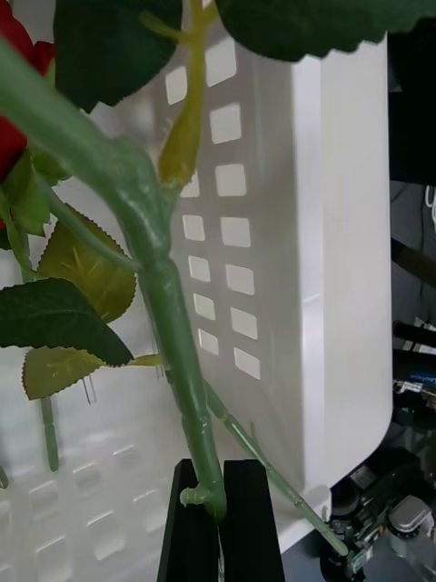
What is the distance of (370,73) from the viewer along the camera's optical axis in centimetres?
29.8

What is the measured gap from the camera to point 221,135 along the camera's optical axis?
0.166 metres

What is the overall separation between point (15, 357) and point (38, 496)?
83 mm

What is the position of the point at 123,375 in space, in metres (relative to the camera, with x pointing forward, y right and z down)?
(0.231, -0.058, 0.054)

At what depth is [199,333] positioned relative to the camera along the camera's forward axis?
23.7cm

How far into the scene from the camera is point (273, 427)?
195 millimetres

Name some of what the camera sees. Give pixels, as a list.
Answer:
- rose stem [167, 309]

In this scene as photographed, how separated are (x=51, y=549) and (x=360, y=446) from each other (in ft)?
1.163

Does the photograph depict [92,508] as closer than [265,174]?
No

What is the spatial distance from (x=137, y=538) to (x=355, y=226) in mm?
292

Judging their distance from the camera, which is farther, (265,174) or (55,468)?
(55,468)

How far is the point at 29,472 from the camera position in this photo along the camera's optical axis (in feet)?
0.692

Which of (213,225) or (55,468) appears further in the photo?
(55,468)

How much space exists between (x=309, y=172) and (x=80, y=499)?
0.209 metres

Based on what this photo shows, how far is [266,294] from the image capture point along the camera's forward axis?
6.72 inches

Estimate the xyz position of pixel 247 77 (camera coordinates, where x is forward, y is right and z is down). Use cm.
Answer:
(14.3, 1.4, -8.7)

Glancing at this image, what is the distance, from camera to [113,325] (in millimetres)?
220

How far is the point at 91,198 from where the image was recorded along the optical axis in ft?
0.648
